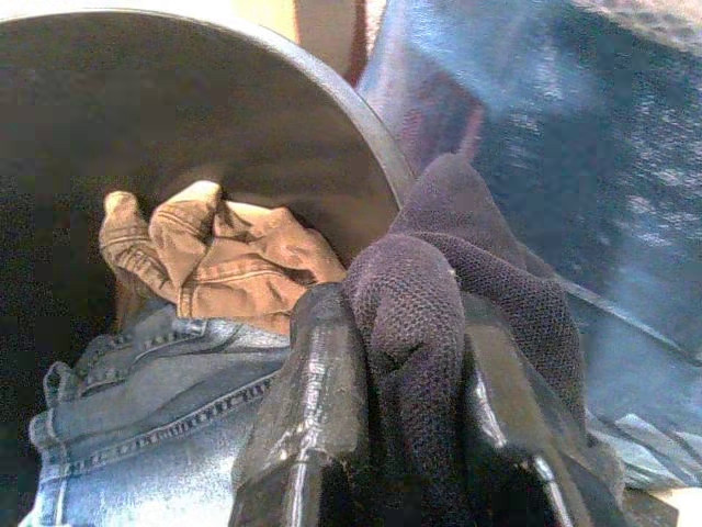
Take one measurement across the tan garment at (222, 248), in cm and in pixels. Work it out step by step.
True span ~ 8.3 cm
Edges: (213, 317), (229, 201)
Span in pixels = sqrt((229 - 213)**2 + (317 - 201)**2) = 117 px
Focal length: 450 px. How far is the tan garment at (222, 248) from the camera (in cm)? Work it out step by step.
Distance from the camera = focal length * true span / span in pixels = 450 * 8.3 / 117 = 31.9 cm
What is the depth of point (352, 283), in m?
0.084
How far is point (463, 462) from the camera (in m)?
0.062
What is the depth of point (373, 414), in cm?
6.8
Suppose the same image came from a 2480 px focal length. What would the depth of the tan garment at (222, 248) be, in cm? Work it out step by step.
Distance from the camera = focal length * true span / span in pixels = 2480 * 8.3 / 117 = 175.9 cm
